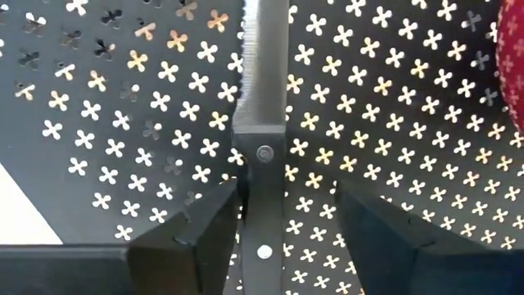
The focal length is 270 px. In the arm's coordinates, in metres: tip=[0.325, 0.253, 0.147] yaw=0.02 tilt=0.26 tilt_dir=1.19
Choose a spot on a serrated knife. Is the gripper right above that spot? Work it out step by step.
Serrated knife: pixel (264, 90)
Spot straight below the gripper: (288, 196)
Gap right in the picture ~ -0.010 m
Gap up in the picture ~ 0.042 m
Picture right, in the arm's axes = (cos(yaw), sin(yaw)) = (cos(0.02), sin(0.02)) = (1.000, 0.020)
Picture up, in the arm's axes = (-sin(yaw), cos(yaw)) = (-0.020, 1.000)
Move = gap right * picture right + gap up * picture up = -0.010 * (1.000, 0.020) + 0.042 * (-0.020, 1.000) = (-0.011, 0.042) m
New position = tip + move = (0.325, 0.253) + (-0.011, 0.042) = (0.314, 0.295) m
Length of the move = sqrt((-0.011)**2 + 0.042**2) = 0.043 m
Lined up (within 0.02 m)? 0.043 >= 0.02, so no
